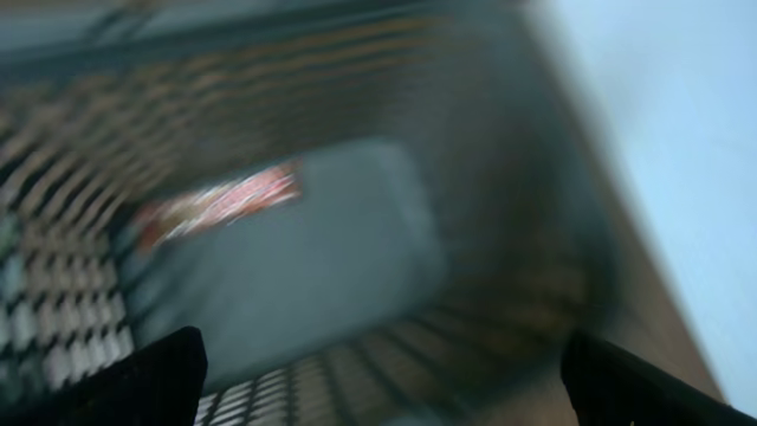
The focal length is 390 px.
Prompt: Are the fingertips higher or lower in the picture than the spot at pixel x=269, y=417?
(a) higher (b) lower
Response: a

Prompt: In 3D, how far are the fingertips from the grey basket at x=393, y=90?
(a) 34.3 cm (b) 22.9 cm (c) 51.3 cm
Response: a

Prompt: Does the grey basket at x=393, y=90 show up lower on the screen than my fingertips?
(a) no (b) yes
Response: a

